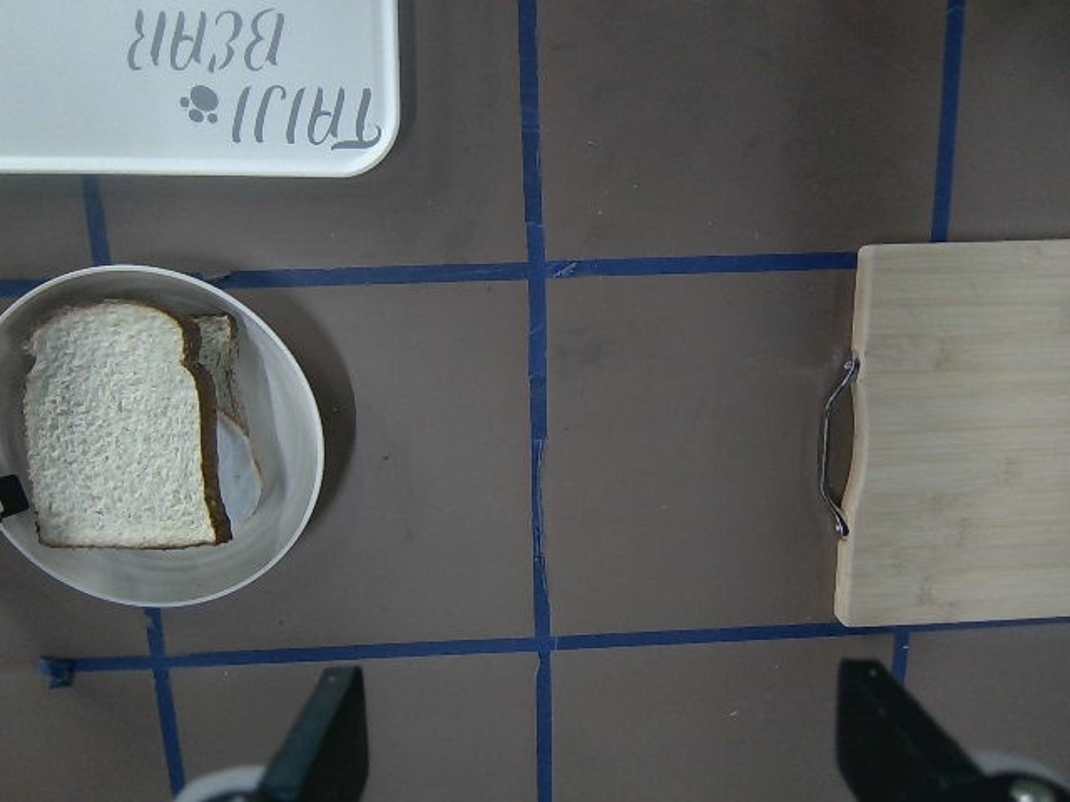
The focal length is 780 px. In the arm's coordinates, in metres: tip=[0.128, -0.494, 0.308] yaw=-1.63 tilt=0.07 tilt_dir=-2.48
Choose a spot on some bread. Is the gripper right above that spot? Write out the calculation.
Bread: pixel (121, 396)
Where the gripper would land: (536, 415)
Gap right in the picture ≈ -0.227 m
Gap up in the picture ≈ 0.023 m
Picture right, in the arm's axes = (cos(yaw), sin(yaw)) = (cos(-1.63), sin(-1.63)) = (-0.059, -0.998)
Picture up, in the arm's axes = (-sin(yaw), cos(yaw)) = (0.998, -0.059)
Move = gap right × picture right + gap up × picture up = -0.227 × (-0.059, -0.998) + 0.023 × (0.998, -0.059) = (0.036, 0.225) m
Goal = tip + move = (0.128, -0.494) + (0.036, 0.225) = (0.164, -0.269) m
Length of the move = √(0.036² + 0.225²) = 0.228 m
Lined up (within 0.02 m)? 0.228 ≥ 0.02, so no
